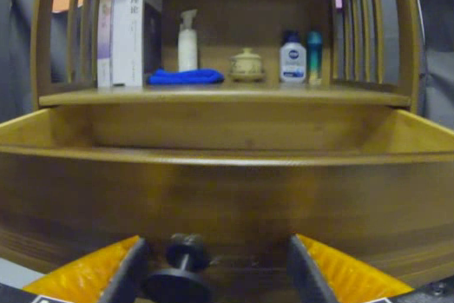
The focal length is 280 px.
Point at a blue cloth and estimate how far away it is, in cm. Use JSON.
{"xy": [192, 77], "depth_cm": 54.0}
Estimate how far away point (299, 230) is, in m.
0.14
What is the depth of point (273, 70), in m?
0.67
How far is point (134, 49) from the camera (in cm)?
50.9
